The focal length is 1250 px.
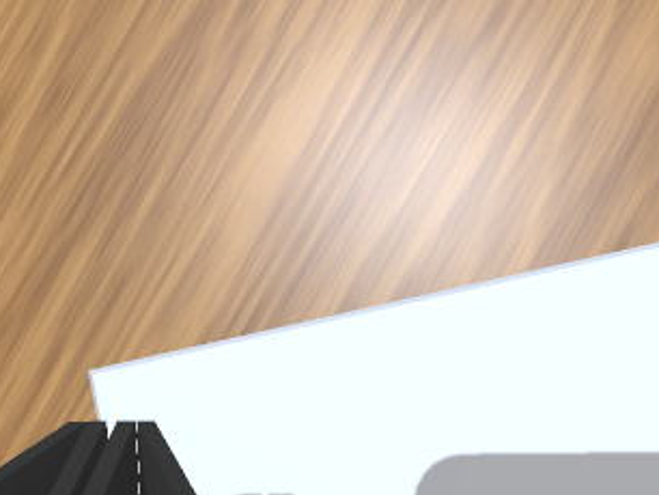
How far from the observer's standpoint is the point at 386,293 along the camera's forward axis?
252 millimetres

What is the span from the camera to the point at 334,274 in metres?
0.253

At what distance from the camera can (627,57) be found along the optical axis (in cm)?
24.9

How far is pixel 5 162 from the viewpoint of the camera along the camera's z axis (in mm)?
262

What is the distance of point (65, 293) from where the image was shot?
0.850 feet

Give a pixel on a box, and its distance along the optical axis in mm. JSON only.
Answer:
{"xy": [569, 485], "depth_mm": 190}

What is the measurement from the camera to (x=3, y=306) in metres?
0.260
